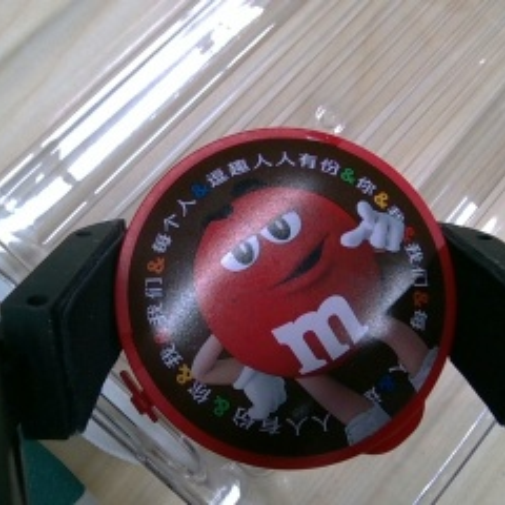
The round red-rimmed tin at <287, 291> is roughly 2.4 in across.
The round red-rimmed tin at <287, 291> is at a depth of 3.1 in.
